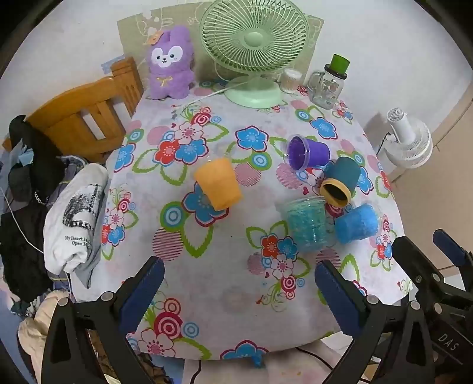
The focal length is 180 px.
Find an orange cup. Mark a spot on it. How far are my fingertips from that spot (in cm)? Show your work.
Where the fingertips would meet: pixel (238, 253), depth ~ 13.1 cm
Orange cup: pixel (215, 177), depth ~ 28.6 cm
Forward = object depth - fingertip depth = 28.6 - 13.1 = 15.5 cm
Right of the fingertips ~ -3.6 cm
Down from the fingertips ~ -7.9 cm
Total distance = sqrt(forward**2 + right**2 + down**2) = sqrt(15.5**2 + (-3.6)**2 + (-7.9)**2) = 17.8 cm
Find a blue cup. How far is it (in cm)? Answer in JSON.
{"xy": [358, 224], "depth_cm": 27.3}
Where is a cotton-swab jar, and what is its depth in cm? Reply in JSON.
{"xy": [291, 78], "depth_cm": 43.6}
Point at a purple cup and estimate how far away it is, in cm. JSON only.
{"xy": [306, 151], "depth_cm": 30.7}
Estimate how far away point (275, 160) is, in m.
0.377
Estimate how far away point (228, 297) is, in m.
0.269
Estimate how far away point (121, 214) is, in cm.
30.6
